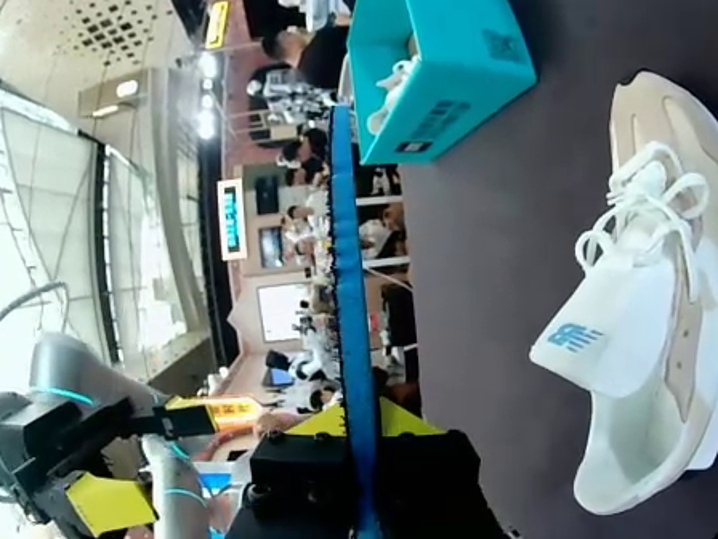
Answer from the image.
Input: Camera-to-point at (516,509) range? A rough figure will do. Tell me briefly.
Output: The point at (516,509) is at a depth of 0.4 metres.
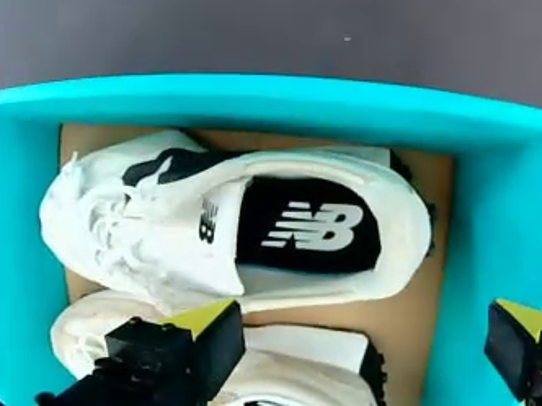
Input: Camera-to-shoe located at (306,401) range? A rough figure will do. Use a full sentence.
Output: The shoe located at (306,401) is at a depth of 0.2 metres.
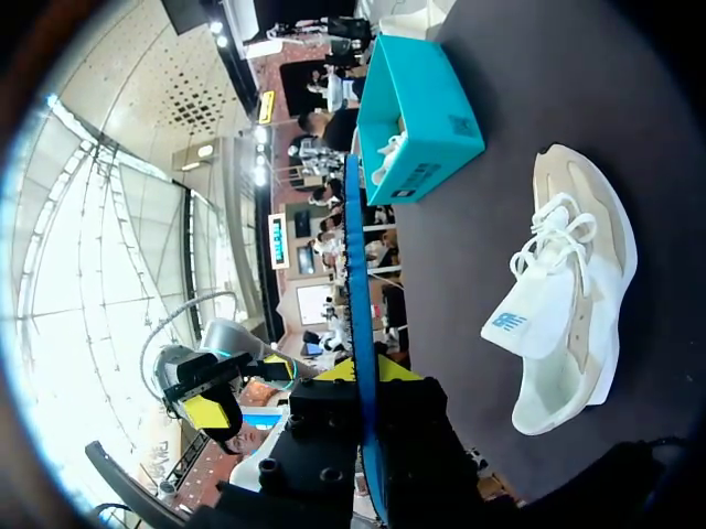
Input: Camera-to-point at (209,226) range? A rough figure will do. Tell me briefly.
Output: The point at (209,226) is at a depth of 5.3 metres.
